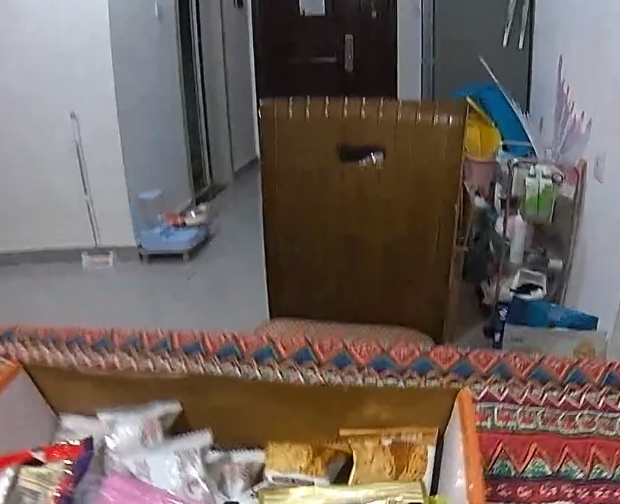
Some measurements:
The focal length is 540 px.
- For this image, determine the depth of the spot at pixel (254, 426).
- Somewhere near 0.34 m.
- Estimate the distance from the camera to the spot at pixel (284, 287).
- Somewhere near 1.08 m.
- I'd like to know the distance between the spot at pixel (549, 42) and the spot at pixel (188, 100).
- 2.24 m
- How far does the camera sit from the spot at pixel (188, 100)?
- 3.44 m.
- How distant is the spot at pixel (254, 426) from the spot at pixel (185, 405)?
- Estimated: 0.05 m.
